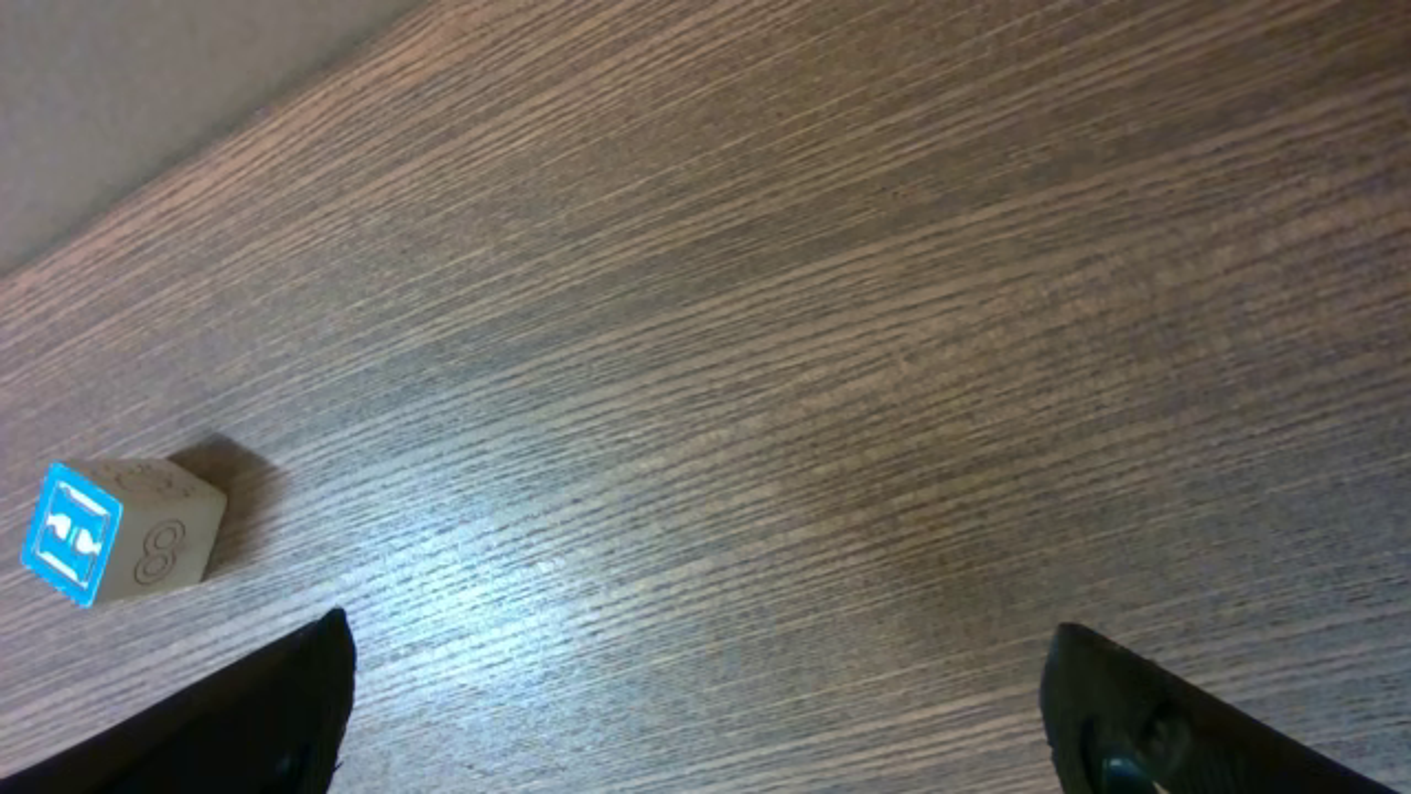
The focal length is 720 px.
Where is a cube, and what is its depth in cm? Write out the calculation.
Position in the image: (124, 526)
Edge pixels: (100, 600), (146, 460)
Size in the image = sqrt((146 - 100)^2 + (600 - 460)^2) = 147 px
True size ≈ 3.8 cm
Distance = focal length * true size / size in the image = 720 * 3.8 / 147 = 18.6 cm
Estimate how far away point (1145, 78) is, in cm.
14.7
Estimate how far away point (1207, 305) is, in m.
0.142
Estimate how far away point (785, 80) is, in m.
0.167
